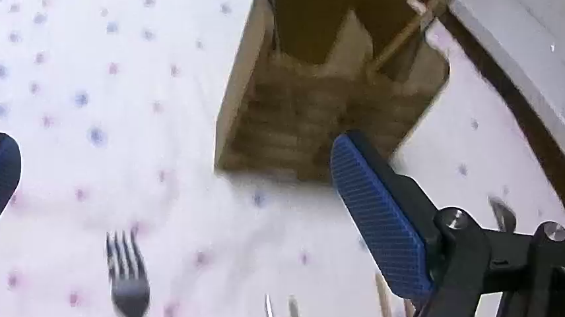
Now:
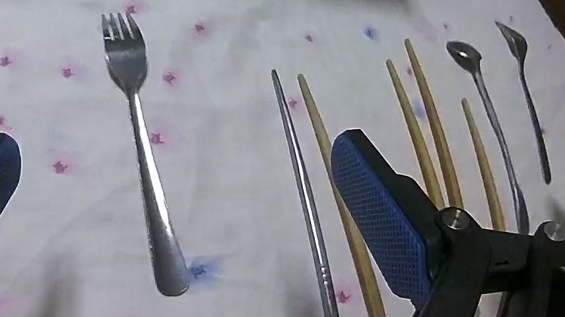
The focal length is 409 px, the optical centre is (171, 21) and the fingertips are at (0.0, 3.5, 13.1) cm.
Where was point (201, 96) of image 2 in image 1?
out of view
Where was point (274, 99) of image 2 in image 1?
out of view
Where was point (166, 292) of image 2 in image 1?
out of view
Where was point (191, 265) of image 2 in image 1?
out of view
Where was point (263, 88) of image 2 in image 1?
[256, 314]
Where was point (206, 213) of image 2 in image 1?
out of view
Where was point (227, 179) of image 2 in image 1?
out of view
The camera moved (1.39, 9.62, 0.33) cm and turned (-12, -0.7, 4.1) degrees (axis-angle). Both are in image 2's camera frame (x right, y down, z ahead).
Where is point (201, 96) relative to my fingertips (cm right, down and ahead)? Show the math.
In image 1: out of view, so can't triangulate
Depth by eye ≈ 22.5 cm
Right of the camera = (x − centre x) × depth ÷ focal length = (201 − 171) × 22.5 ÷ 409 = 1.7 cm
Down from the camera = (y − centre y) × depth ÷ focal length = (96 − 21) × 22.5 ÷ 409 = 4.1 cm
Offset = (right, down, depth) − fingertips = (1.7, 4.1, 22.5) − (0.0, 3.5, 13.1) = (1.7, 0.6, 9.4) cm
Would the fingertips close on that exact spot? no
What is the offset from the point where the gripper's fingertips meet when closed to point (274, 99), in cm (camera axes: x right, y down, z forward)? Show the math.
In image 1: out of view, so can't triangulate
Depth by eye ≈ 22.9 cm
Right of the camera ≈ 6.0 cm
Down from the camera ≈ 4.5 cm
Offset = (right, down, depth) − fingertips = (6.0, 4.5, 22.9) − (0.0, 3.5, 13.1) = (6.0, 1.0, 9.8) cm
Would the fingertips close on that exact spot? no
